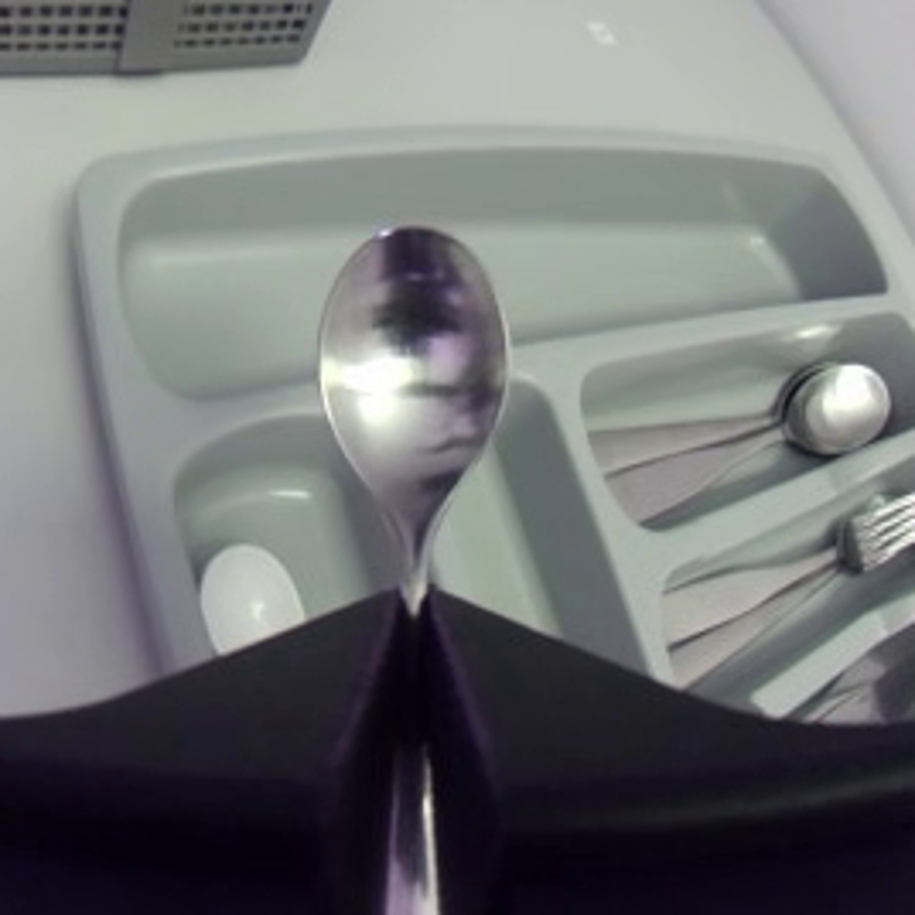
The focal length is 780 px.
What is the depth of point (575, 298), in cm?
30.6
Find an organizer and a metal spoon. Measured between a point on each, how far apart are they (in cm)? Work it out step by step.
Organizer: at (684, 261), depth ≈ 35.0 cm
Metal spoon: at (411, 336), depth ≈ 11.4 cm
Difference across the image ≈ 13.9 cm
Depth difference = 35.0 - 11.4 = 23.6 cm
Distance = √(difference across the image² + depth difference²) = √(13.9² + 23.6²) = 27.4 cm
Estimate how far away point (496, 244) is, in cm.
29.9
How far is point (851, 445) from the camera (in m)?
0.33
